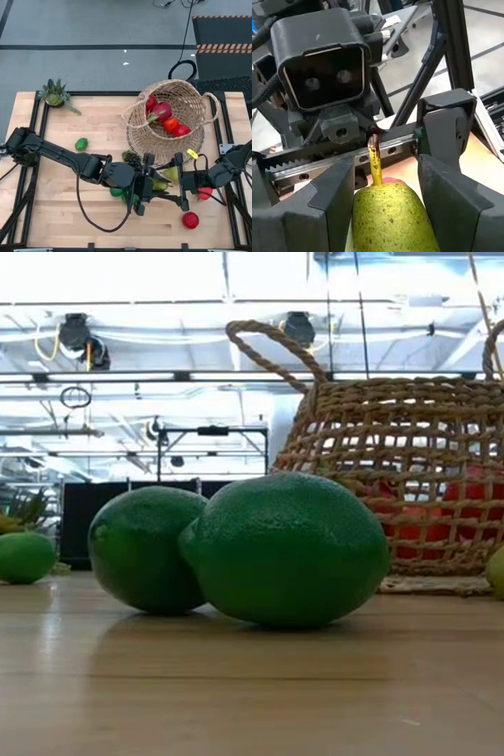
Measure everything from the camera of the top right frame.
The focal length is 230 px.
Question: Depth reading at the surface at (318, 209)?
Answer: 5.8cm

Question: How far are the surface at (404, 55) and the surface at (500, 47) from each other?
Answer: 104.8cm

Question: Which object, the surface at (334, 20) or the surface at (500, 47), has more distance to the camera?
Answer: The surface at (500, 47)

